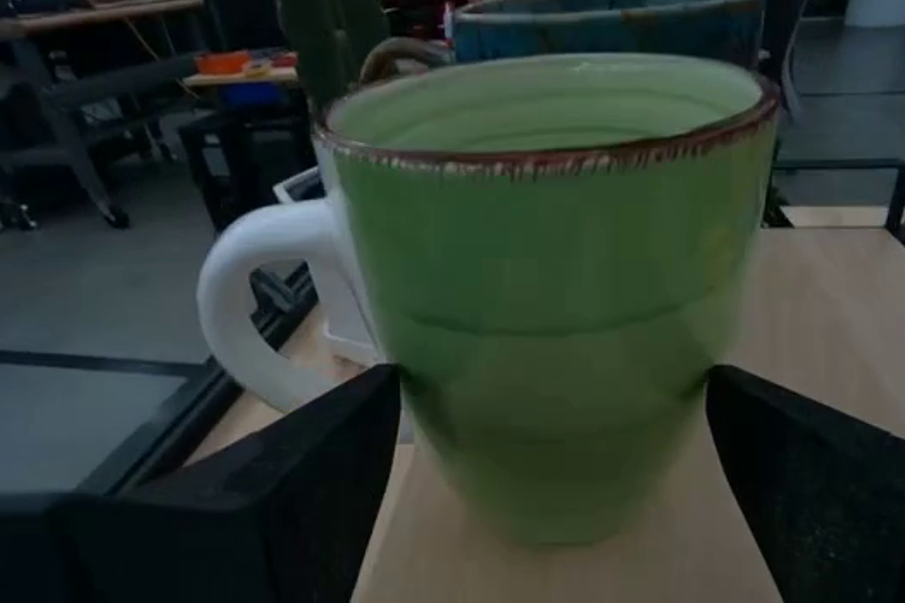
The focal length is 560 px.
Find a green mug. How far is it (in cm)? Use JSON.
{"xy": [547, 209], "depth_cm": 7.9}
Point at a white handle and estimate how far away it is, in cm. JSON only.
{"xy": [281, 233], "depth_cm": 11.0}
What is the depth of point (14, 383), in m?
1.879
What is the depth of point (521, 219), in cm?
8.0
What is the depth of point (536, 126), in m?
0.145
